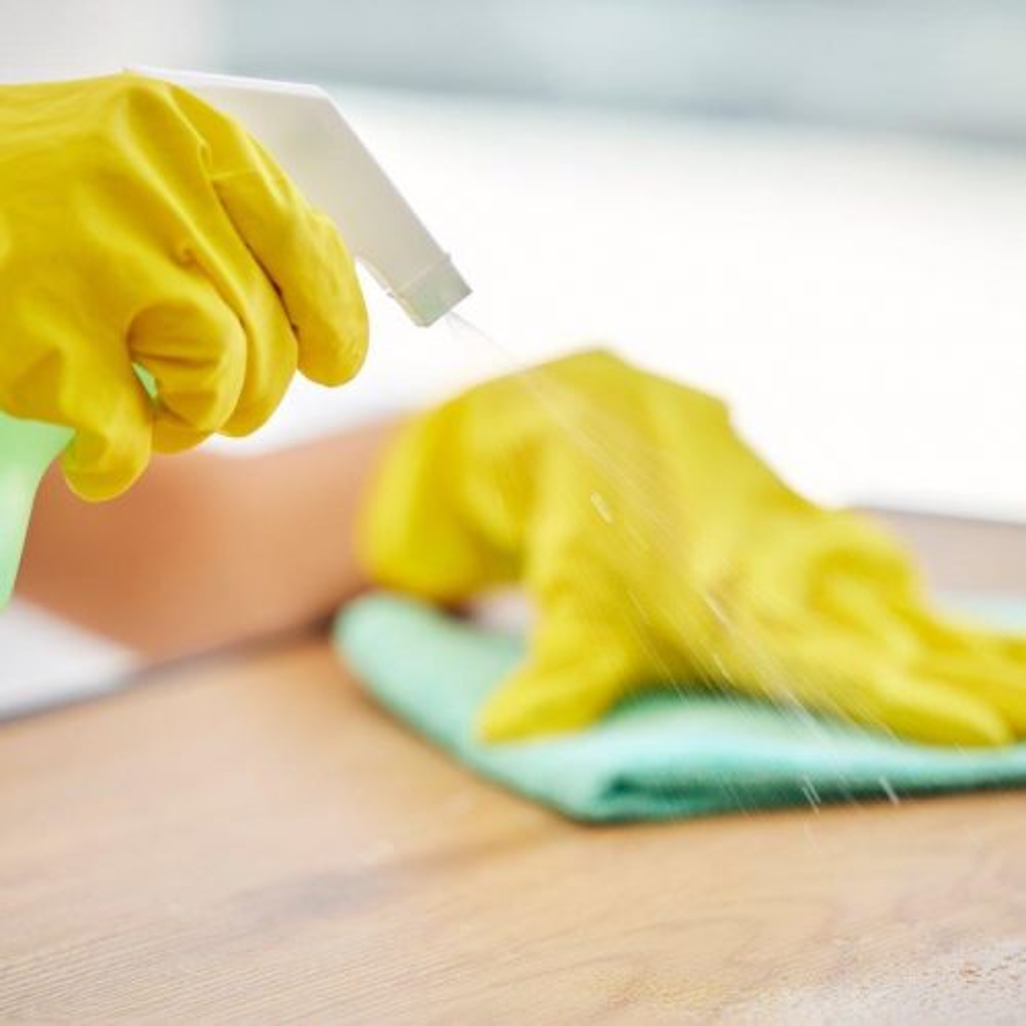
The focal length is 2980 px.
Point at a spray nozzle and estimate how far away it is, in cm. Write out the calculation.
Position in the image: (339, 183)
Endpoints: (154, 68), (454, 302)
Size in the image = √((454 − 154)² + (302 − 68)²) = 380 px
True size ≈ 8.5 cm
Distance = focal length × true size / size in the image = 2980 × 8.5 / 380 = 66.7 cm
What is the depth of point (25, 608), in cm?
93.1
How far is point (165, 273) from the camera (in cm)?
60.4
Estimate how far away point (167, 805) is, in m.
0.798
